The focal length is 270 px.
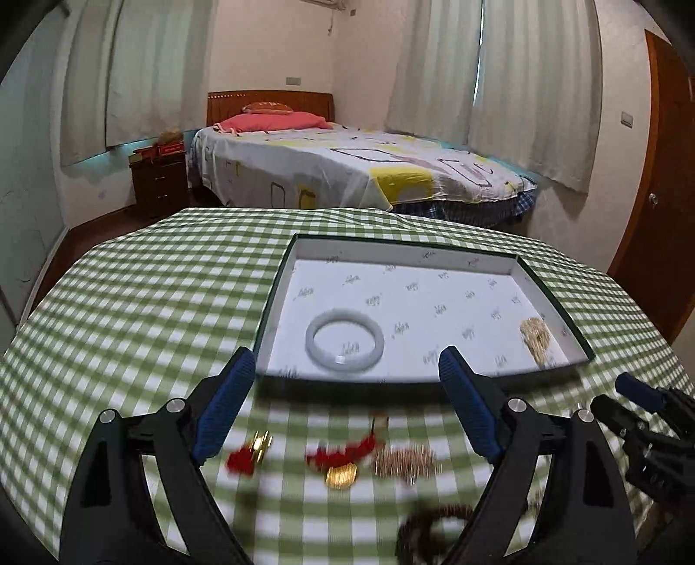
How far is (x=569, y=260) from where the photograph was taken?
503 millimetres

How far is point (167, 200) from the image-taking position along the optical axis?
64.82 inches

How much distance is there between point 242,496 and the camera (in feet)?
0.382

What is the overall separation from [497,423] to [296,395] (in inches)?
5.78

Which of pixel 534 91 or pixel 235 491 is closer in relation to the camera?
pixel 235 491

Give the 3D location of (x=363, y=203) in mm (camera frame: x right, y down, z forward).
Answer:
(35, -170, 576)

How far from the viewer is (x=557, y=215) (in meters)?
1.293

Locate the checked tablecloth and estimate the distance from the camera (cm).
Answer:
[143, 313], 23.2 cm

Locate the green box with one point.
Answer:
[552, 302]

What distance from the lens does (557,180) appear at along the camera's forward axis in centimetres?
118.3

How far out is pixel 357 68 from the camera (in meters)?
2.078

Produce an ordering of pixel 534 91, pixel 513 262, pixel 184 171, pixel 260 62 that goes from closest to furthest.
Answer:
pixel 513 262
pixel 534 91
pixel 184 171
pixel 260 62

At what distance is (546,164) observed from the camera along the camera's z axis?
1.201m

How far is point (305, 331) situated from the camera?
243 mm

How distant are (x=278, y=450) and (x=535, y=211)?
1.885 metres

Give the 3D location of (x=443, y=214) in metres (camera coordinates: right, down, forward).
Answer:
(0.284, -0.194, 0.744)

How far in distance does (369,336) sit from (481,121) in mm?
1858

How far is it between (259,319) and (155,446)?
0.676ft

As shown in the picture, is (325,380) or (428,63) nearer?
(325,380)
